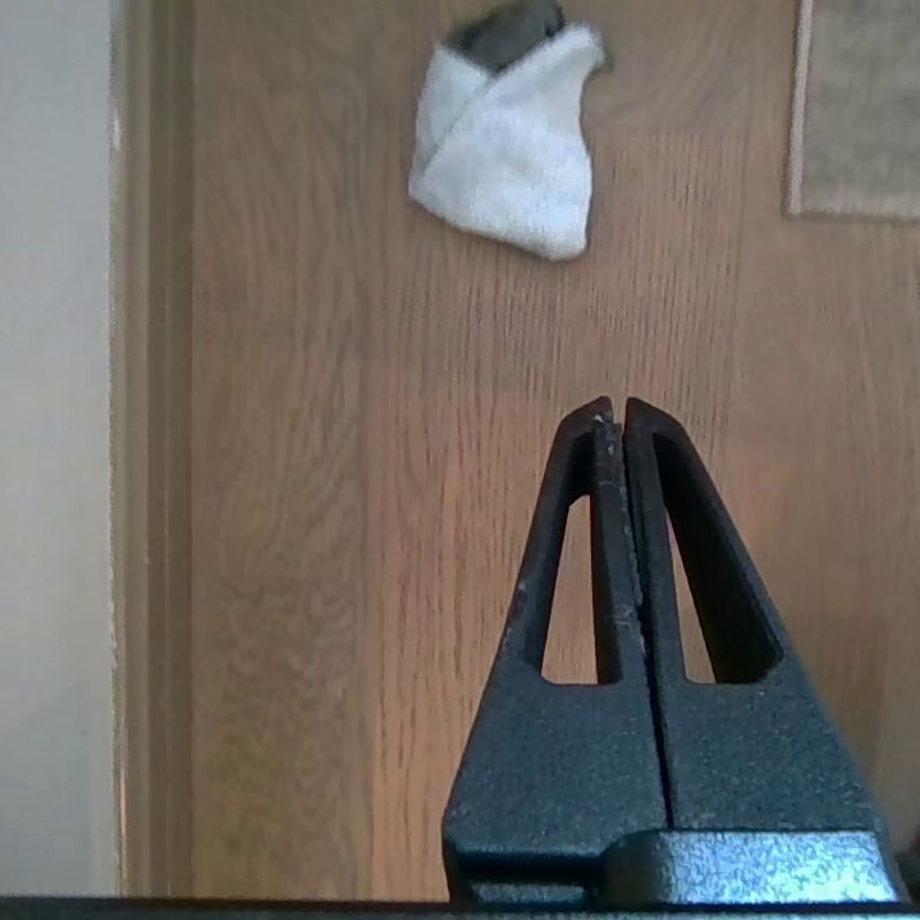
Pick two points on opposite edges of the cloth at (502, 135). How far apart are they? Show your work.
Actual span: about 10.6 cm
Edge pixels: (415, 127), (585, 143)
Span in the image = sqrt((585 - 415)^2 + (143 - 127)^2) = 171 px
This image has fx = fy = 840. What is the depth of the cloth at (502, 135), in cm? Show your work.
Depth = focal length * actual span / span in the image = 840 * 10.6 / 171 = 52.1 cm
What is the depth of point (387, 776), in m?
0.610
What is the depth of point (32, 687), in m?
0.446
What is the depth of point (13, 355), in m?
0.405
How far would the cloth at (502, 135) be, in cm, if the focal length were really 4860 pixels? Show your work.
Depth = focal length * actual span / span in the image = 4860 * 10.6 / 171 = 301.3 cm
